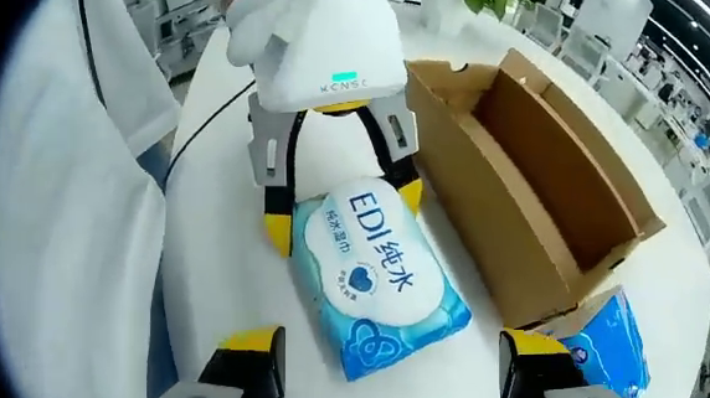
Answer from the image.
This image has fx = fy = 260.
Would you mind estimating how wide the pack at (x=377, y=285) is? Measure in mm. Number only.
82

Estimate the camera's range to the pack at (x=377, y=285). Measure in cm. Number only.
15.1

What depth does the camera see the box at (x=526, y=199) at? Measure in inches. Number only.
11.4

